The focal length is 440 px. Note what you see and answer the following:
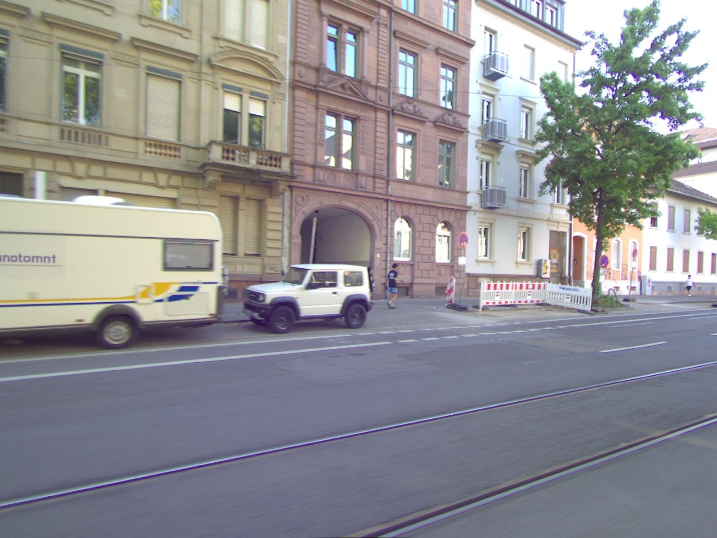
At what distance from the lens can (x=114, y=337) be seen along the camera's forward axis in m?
8.91

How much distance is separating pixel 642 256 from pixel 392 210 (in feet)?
78.3

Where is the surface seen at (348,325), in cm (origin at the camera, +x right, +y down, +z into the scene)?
(-27, 153, 1237)

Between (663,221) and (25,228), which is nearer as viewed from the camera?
(25,228)

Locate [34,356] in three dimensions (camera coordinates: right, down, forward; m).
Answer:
(-5.80, 1.51, 7.96)

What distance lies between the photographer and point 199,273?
9.58m

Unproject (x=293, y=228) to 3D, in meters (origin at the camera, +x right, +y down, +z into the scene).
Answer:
(-2.56, -1.52, 17.55)

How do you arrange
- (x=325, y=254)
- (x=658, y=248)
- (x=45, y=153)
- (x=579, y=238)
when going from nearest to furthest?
(x=45, y=153)
(x=325, y=254)
(x=579, y=238)
(x=658, y=248)

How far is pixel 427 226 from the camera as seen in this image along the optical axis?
2146cm

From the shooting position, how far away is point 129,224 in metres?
8.79

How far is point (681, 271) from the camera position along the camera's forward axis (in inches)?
1452

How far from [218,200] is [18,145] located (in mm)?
5849

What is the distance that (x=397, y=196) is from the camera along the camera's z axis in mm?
20210

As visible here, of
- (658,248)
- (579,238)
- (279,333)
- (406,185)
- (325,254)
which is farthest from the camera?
(658,248)

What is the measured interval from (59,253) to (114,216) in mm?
1150

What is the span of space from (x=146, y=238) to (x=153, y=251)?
0.28 meters

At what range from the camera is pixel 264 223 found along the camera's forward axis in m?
16.8

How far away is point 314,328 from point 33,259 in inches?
245

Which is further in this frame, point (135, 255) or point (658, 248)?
point (658, 248)

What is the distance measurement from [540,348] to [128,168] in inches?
523

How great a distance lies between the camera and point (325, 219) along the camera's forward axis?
930 inches

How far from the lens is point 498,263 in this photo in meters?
24.4

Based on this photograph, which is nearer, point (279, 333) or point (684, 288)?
point (279, 333)
